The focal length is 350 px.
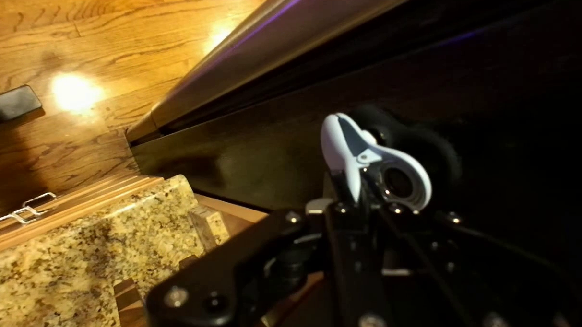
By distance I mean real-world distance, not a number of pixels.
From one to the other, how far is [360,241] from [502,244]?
4.4cm

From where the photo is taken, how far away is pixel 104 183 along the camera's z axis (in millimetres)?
921

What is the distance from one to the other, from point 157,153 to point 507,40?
904 mm

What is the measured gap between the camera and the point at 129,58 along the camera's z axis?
1411 millimetres

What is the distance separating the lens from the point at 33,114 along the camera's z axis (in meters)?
1.237

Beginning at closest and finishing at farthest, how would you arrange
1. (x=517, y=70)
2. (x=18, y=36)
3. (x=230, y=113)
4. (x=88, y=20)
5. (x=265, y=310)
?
(x=265, y=310)
(x=517, y=70)
(x=230, y=113)
(x=18, y=36)
(x=88, y=20)

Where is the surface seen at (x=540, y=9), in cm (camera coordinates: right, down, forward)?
(8.5, -5.3, 12.2)

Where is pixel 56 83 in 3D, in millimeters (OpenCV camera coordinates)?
(-857, -292, 1278)

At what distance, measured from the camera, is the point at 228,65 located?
32.8 cm

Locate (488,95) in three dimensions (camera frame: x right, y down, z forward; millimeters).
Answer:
(81, -28, 145)

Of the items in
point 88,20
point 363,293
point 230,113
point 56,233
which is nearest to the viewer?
point 363,293

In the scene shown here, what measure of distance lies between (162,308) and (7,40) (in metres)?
1.544

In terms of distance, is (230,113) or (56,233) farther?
(56,233)

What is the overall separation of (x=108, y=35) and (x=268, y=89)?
1354mm

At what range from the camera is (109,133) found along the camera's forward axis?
1366 millimetres

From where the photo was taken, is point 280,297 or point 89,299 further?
point 89,299

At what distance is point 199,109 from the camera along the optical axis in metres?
0.457

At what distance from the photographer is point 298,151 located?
0.291 metres

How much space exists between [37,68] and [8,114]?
0.218m

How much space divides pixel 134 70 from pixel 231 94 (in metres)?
1.249

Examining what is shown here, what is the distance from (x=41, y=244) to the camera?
442mm

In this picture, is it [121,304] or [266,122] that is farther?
[121,304]

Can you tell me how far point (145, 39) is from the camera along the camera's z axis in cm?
144.5
